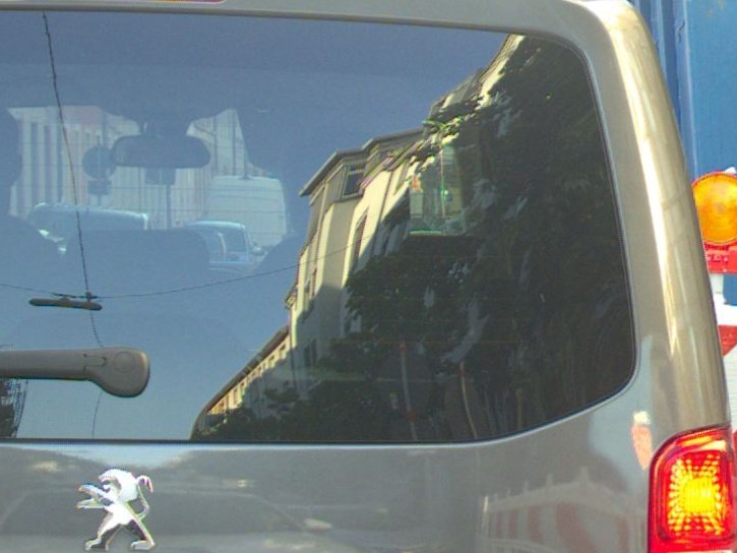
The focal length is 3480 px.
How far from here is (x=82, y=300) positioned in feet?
15.7

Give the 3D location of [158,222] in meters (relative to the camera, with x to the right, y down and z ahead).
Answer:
(-0.29, -0.07, 4.77)

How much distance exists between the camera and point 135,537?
4.70 meters

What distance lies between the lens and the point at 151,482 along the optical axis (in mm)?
4719

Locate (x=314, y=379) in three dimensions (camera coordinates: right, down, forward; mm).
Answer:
(-73, 140, 4759)

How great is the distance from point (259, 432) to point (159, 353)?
17 centimetres

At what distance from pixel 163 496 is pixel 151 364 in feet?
0.58

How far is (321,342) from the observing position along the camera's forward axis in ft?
15.8

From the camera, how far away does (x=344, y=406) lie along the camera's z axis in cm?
475

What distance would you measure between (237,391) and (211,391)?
0.04 metres

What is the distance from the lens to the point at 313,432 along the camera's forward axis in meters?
4.76

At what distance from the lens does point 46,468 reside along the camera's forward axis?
187 inches

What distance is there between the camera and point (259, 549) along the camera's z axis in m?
4.73

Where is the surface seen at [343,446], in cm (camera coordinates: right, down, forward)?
(-3, 23, 478)

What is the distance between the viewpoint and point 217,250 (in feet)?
15.7
